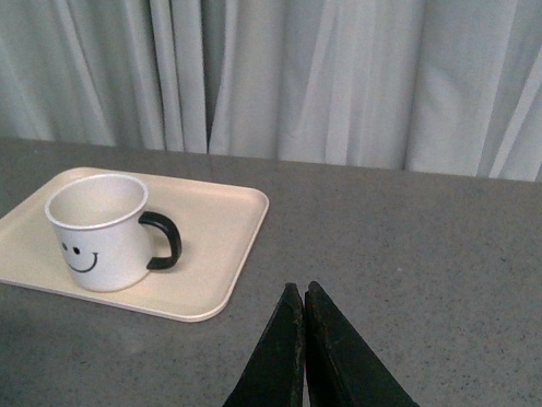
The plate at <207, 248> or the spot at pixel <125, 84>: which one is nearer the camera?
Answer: plate at <207, 248>
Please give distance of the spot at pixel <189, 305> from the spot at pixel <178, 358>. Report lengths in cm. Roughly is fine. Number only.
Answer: 6
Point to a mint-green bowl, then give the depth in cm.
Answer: Mint-green bowl not found.
